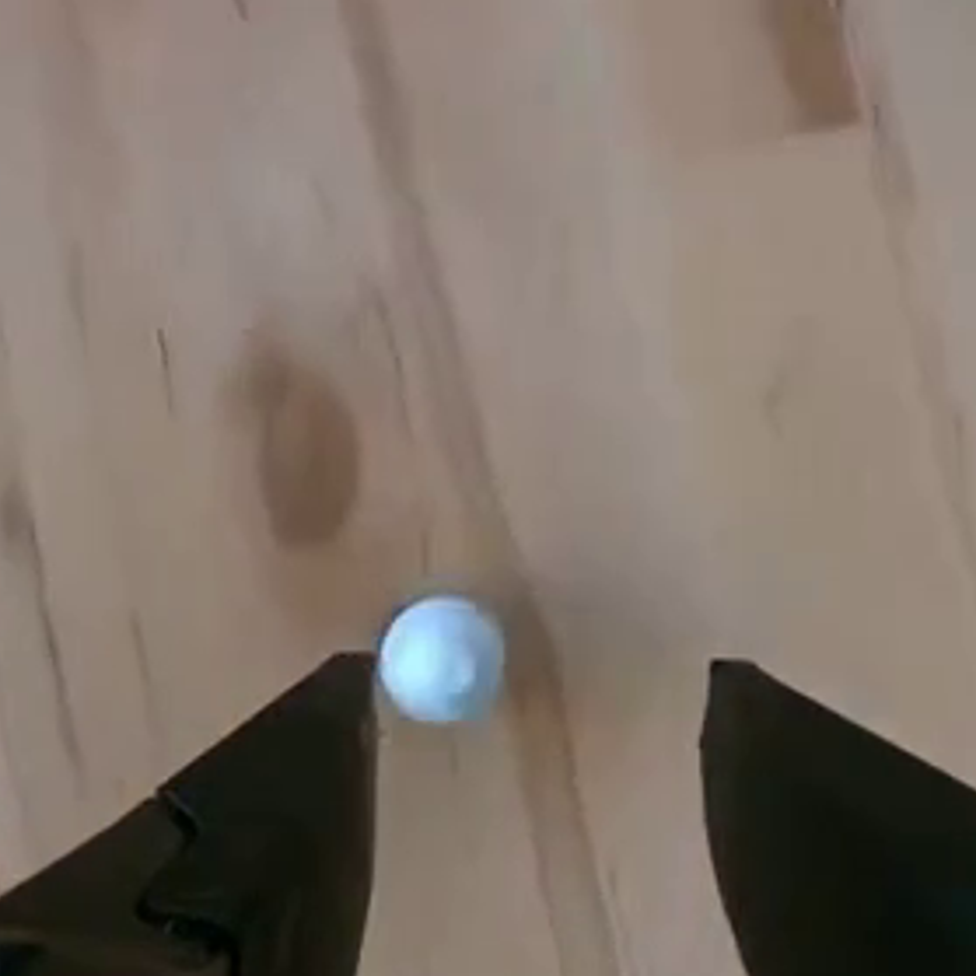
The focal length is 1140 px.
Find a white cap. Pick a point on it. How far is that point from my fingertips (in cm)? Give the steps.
Where the fingertips would meet: pixel (562, 717), depth ≈ 11.0 cm
White cap: pixel (446, 659), depth ≈ 14.7 cm
Forward = object depth - fingertip depth = 14.7 - 11.0 = 3.7 cm
Right of the fingertips ≈ -1.2 cm
Down from the fingertips ≈ -0.1 cm
Straight-line distance = √(forward² + right² + down²) = √(3.7² + (-1.2)² + (-0.1)²) = 3.9 cm
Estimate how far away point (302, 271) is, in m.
0.19
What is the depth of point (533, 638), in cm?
19.4
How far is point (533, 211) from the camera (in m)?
0.20
